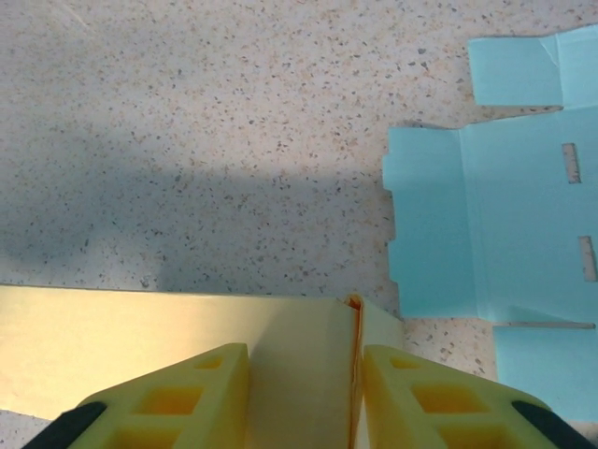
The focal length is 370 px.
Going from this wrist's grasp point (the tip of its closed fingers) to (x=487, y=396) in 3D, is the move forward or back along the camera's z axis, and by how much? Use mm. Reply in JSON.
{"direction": "back", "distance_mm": 28}

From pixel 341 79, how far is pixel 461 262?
0.417 feet

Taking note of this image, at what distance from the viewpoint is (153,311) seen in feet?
0.361

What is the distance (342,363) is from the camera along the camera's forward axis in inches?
3.45

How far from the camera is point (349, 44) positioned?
0.737ft

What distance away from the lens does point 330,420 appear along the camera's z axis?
0.278ft

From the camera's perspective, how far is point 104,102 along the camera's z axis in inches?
11.39

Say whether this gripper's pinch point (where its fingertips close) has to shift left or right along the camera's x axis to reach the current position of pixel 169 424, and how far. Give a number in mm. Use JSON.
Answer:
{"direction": "left", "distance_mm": 23}

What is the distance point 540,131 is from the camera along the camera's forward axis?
0.579ft

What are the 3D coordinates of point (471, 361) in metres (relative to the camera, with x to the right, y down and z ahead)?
(0.079, 0.061, 0.167)

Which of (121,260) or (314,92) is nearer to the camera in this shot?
(314,92)

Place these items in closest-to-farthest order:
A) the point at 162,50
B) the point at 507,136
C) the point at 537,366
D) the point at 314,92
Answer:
1. the point at 537,366
2. the point at 507,136
3. the point at 314,92
4. the point at 162,50

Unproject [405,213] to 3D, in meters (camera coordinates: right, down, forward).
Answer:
(0.054, -0.007, 0.188)

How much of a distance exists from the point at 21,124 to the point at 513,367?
0.406 meters

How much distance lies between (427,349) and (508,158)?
0.101 metres

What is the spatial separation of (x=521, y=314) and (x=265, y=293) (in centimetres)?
12.7

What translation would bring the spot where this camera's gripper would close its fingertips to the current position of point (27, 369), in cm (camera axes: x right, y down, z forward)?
(-9.4, 1.3, 3.0)

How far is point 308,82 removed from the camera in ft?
0.751

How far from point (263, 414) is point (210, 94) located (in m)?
0.221

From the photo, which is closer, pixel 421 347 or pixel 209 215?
pixel 421 347

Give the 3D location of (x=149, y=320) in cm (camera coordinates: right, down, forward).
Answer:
(-4.5, 2.8, 11.0)

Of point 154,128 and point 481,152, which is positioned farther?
point 154,128

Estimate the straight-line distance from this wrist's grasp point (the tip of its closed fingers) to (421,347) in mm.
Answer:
103

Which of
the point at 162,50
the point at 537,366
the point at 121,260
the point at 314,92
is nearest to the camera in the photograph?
the point at 537,366

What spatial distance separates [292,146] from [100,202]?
0.152 meters

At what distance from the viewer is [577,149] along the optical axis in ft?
0.556

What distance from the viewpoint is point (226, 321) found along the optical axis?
0.100 meters
